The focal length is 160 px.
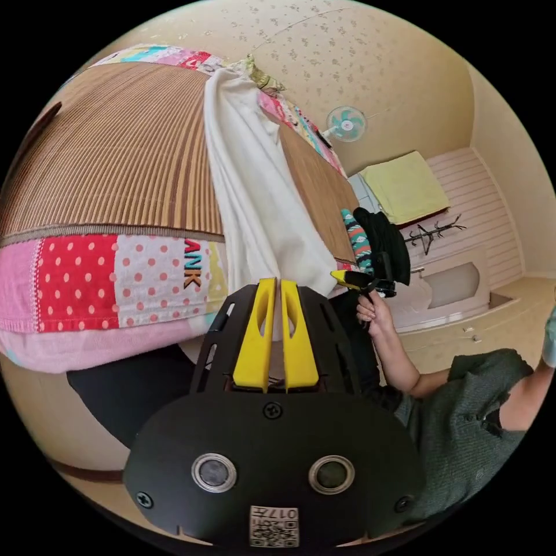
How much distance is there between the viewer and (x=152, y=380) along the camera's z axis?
163 millimetres

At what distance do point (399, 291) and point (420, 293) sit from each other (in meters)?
0.332

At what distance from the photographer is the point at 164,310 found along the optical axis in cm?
20.0

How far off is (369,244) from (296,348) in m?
0.815

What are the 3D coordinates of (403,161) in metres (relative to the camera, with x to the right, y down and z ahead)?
(1.734, -1.722, 1.511)

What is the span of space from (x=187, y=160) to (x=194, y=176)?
0.046 meters

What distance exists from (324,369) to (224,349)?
0.155 feet

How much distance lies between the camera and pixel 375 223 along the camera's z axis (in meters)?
0.752

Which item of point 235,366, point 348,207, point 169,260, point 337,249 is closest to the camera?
point 235,366

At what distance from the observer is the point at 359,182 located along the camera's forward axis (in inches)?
73.94

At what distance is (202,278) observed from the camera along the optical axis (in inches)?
9.45

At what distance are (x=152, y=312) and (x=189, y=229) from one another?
136mm

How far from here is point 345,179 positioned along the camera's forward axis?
3.818 ft

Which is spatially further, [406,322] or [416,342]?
[406,322]

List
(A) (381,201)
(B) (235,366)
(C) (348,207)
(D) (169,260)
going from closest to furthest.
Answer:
(B) (235,366) → (D) (169,260) → (C) (348,207) → (A) (381,201)

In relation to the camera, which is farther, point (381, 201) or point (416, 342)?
point (381, 201)

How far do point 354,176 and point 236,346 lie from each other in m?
2.645

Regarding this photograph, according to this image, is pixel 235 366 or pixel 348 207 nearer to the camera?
pixel 235 366

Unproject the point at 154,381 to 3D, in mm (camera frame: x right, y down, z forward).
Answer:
(-178, 138, 165)

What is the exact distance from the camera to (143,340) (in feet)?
0.555

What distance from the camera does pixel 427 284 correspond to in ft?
5.896

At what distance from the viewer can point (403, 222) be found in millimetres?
1684

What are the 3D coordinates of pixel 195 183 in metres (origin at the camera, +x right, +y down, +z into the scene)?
(-0.156, -0.183, 0.242)
